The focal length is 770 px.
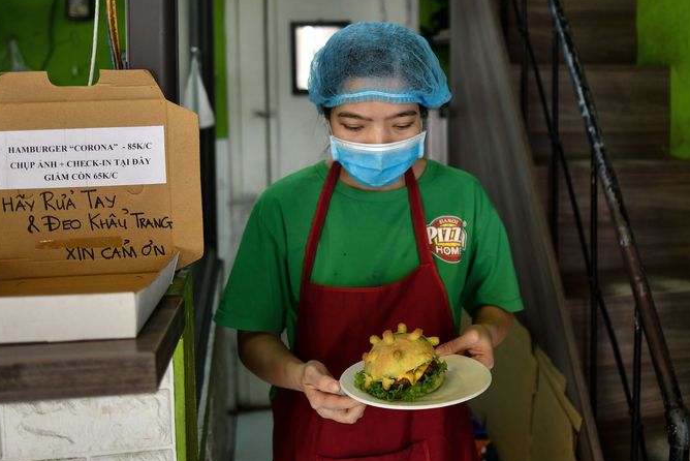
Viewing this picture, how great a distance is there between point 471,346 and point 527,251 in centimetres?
133

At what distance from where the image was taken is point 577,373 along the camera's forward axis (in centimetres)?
241

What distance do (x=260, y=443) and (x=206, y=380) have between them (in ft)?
6.40

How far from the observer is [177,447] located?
3.39ft

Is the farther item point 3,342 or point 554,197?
point 554,197

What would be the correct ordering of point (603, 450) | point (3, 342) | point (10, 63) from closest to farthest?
point (3, 342)
point (603, 450)
point (10, 63)

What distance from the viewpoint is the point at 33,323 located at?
0.84 meters

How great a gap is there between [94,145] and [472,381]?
2.52 feet

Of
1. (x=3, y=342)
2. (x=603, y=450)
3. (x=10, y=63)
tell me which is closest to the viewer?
(x=3, y=342)

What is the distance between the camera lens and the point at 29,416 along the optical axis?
956 mm

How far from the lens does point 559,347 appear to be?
99.5 inches

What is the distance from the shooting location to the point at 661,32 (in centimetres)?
351

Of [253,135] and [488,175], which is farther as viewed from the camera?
[253,135]

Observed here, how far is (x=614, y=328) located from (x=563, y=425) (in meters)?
0.46

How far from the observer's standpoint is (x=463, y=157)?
3.64m

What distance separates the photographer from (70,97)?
104cm

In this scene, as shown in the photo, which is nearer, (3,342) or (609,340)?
(3,342)

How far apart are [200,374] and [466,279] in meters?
0.83

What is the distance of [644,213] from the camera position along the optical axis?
3099 millimetres

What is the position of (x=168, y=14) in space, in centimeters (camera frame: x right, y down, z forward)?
(-27, -33, 117)

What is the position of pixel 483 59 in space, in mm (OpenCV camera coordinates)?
(598, -736, 3283)

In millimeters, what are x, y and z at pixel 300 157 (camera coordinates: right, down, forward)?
(-281, -456, 4796)

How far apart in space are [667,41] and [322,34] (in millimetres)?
2048
